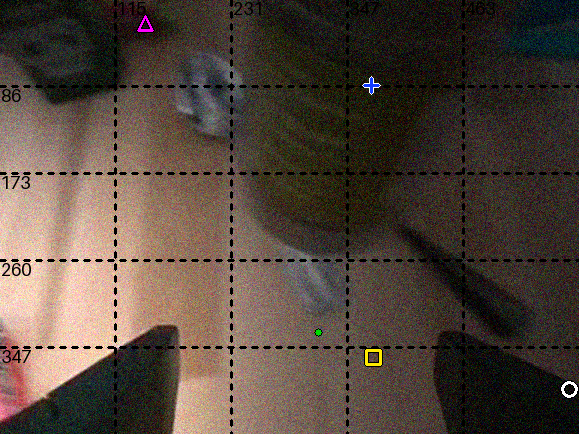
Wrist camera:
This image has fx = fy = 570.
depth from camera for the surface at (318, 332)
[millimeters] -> Approx. 246mm
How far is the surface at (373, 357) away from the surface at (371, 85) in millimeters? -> Approx. 164mm
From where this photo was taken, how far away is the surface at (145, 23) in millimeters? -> Approx. 388mm
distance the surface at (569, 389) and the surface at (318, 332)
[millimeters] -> Approx. 171mm
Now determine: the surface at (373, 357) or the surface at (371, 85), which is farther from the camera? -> The surface at (373, 357)
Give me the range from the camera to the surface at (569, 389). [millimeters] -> Approx. 79mm
